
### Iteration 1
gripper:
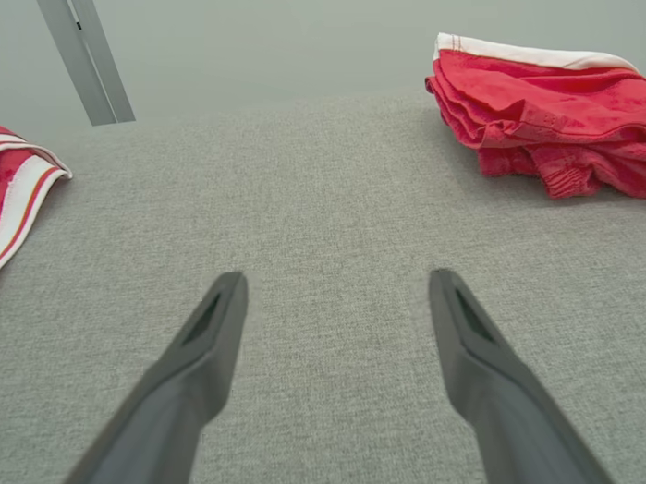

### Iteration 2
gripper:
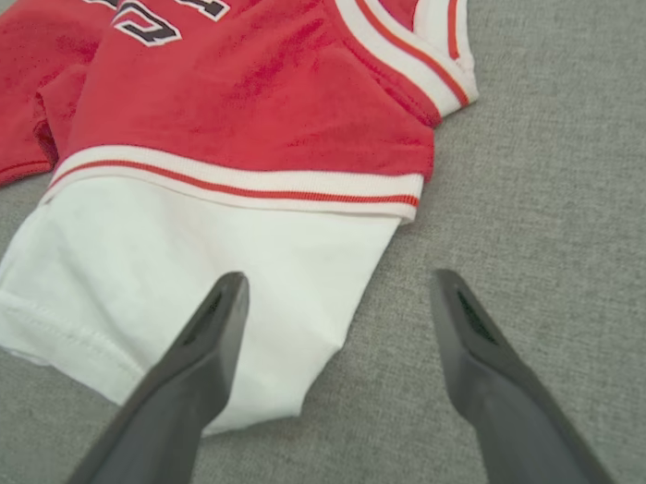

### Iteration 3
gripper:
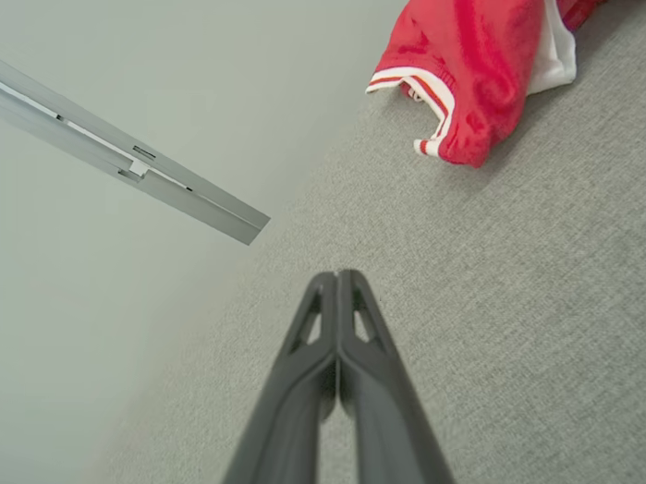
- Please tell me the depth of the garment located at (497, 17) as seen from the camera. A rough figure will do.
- 0.21 m
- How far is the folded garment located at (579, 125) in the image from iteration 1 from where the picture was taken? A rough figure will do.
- 0.24 m
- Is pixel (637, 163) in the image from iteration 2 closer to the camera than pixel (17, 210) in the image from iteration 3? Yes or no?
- yes
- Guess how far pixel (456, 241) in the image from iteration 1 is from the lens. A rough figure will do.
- 0.25 m
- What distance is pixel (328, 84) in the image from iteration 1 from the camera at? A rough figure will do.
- 0.77 m
